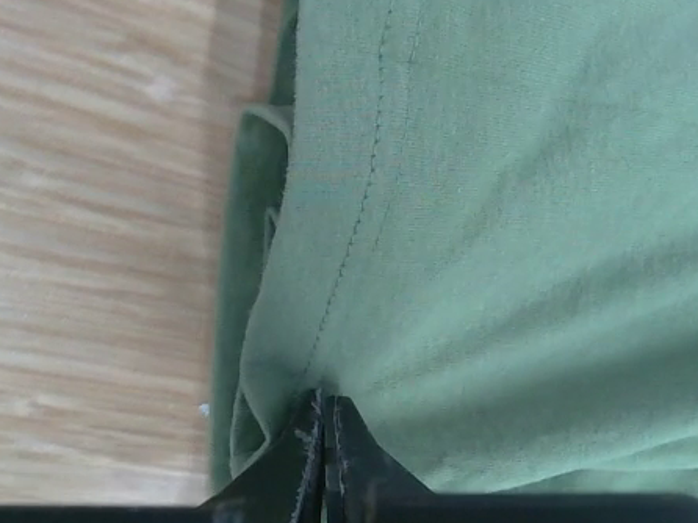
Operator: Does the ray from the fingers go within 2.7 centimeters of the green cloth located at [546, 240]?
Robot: No
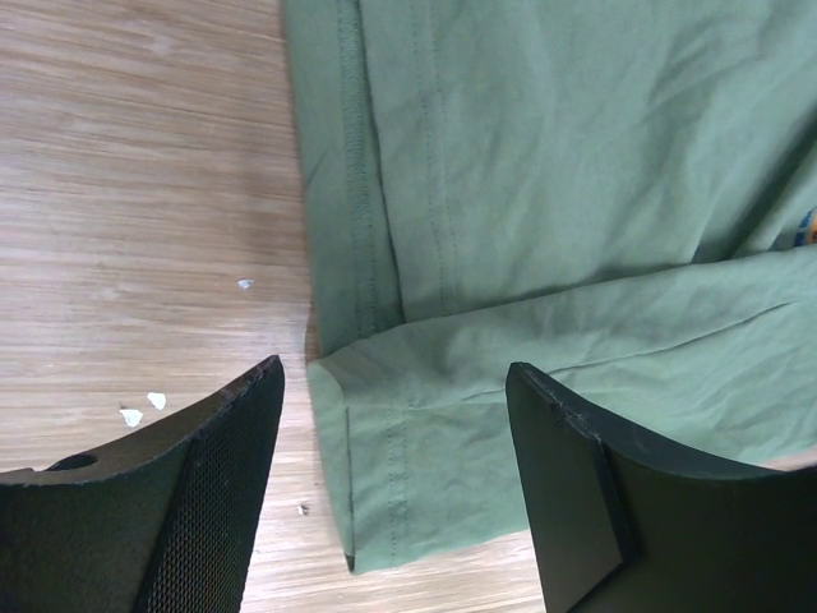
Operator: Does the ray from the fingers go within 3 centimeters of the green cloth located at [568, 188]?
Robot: No
